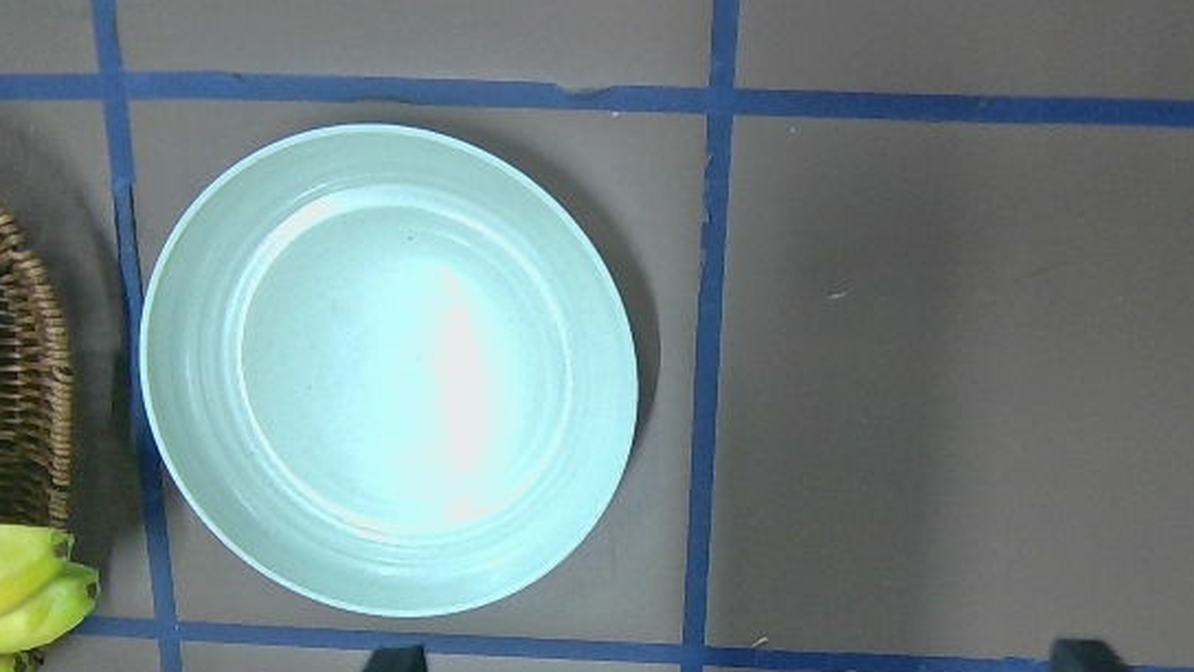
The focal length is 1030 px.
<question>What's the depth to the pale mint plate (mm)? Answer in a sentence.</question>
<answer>Its depth is about 417 mm.</answer>
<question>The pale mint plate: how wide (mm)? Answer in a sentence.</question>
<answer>It's about 193 mm across.</answer>
